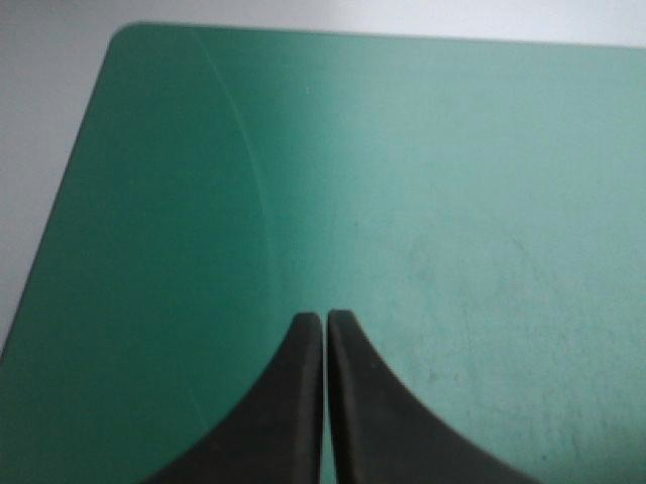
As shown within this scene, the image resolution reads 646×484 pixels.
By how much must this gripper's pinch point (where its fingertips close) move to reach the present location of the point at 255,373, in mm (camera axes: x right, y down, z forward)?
(-48, 83, 246)

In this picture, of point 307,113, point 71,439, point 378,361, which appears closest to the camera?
point 378,361

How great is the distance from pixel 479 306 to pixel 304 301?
14.0 cm

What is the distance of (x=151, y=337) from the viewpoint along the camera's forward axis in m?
0.374

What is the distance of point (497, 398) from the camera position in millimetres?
368

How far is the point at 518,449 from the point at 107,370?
29.6 centimetres

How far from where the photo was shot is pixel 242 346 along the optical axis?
375mm

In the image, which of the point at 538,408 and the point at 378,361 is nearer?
the point at 378,361

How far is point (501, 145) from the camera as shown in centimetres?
46.7

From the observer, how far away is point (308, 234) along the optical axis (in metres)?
0.418

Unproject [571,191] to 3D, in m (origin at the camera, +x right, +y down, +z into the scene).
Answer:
(0.226, -0.023, 0.449)

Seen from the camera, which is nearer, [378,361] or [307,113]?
[378,361]

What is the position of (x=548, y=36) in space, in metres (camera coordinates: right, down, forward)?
(0.243, -0.192, 0.534)

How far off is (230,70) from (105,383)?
0.985 ft

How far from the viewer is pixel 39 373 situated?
353mm

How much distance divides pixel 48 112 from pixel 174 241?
17.9 cm

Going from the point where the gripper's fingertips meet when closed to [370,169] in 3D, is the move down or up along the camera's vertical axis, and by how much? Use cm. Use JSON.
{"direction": "up", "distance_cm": 7.4}

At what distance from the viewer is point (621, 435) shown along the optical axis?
14.11 inches

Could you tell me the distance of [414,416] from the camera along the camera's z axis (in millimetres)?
74

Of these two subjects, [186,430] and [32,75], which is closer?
[186,430]

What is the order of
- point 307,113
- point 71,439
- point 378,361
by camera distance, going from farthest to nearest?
point 307,113
point 71,439
point 378,361

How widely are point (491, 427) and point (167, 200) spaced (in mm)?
309

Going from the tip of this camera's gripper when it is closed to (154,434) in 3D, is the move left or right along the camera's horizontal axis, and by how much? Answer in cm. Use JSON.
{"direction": "left", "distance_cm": 11.4}

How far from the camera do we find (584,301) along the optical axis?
403mm

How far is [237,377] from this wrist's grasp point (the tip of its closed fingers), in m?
0.266

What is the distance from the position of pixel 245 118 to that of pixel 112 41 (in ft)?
0.527

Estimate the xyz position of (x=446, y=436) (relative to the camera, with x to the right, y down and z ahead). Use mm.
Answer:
(17, 30, 69)
